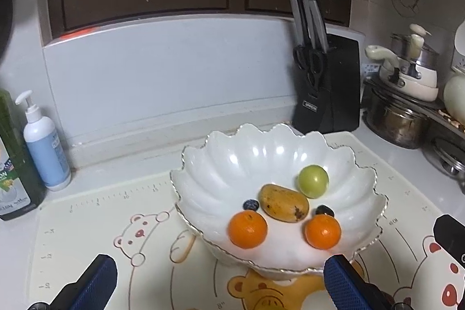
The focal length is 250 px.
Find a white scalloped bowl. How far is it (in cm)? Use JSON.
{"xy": [223, 169], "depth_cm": 39.8}
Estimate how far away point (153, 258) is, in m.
0.30
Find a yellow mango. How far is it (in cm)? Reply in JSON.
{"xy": [283, 202], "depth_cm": 31.5}
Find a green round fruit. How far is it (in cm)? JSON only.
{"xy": [313, 181], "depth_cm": 34.7}
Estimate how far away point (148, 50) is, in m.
0.39
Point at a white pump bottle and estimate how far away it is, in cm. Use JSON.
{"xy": [44, 144], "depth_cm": 33.7}
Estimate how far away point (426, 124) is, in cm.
47.5
